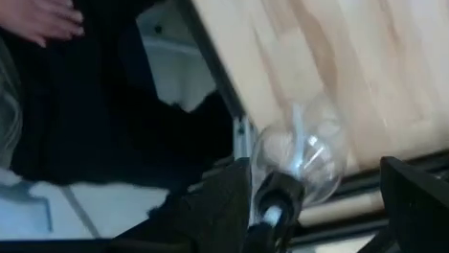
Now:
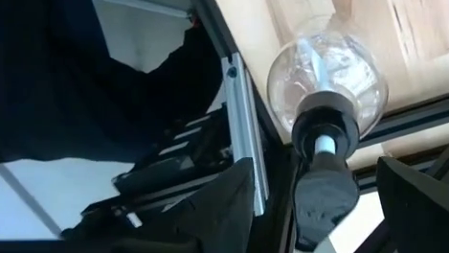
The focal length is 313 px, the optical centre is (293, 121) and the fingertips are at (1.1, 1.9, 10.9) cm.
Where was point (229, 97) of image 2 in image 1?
[237, 151]
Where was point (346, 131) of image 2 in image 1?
[291, 206]
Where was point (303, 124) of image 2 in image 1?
[262, 197]
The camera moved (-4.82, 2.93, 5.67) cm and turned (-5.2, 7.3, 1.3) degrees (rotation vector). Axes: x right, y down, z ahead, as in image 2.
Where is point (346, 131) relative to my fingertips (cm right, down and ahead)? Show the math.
Match in image 1: (291, 206)
Lens distortion: small
With the camera's turn undone = (291, 206) rotated by (5.2, -7.3, -1.3) degrees = (253, 177)
Shift in x = 253 - 346 = -93 px
Pixels from centre = 253 - 293 = -40 px
Depth = (focal length × move right - pixels from centre × move ahead) / shift = (313 × (-4.82) - (-40) × 5.67) / (-93) = (-1508.66 - (-226.8)) / (-93) = -1281.86 / (-93) = 13.8 cm
Right of the camera = (x - centre x) × depth / focal length = (346 - 293) × 13.8 / 313 = 2.3 cm
Down from the camera = (y - centre y) × depth / focal length = (131 - 121) × 13.8 / 313 = 0.4 cm
Offset = (right, down, depth) - fingertips = (2.3, 0.4, 13.8) - (1.1, 1.9, 10.9) = (1.2, -1.5, 2.9) cm
Between the fingers? no
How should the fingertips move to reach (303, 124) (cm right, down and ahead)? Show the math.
Match in image 1: (262, 197)
Lens distortion: small
With the camera's turn undone = (262, 197) rotated by (5.2, -7.3, -1.3) degrees = (223, 170)
Shift in x = 223 - 303 = -80 px
Pixels from centre = 223 - 293 = -70 px
Depth = (focal length × move right - pixels from centre × move ahead) / shift = (313 × (-4.82) - (-70) × 5.67) / (-80) = (-1508.66 - (-396.9)) / (-80) = -1111.76 / (-80) = 13.9 cm
Right of the camera = (x - centre x) × depth / focal length = (303 - 293) × 13.9 / 313 = 0.4 cm
Down from the camera = (y - centre y) × depth / focal length = (124 - 121) × 13.9 / 313 = 0.1 cm
Offset = (right, down, depth) - fingertips = (0.4, 0.1, 13.9) - (1.1, 1.9, 10.9) = (-0.7, -1.8, 3.0) cm
Between the fingers? no
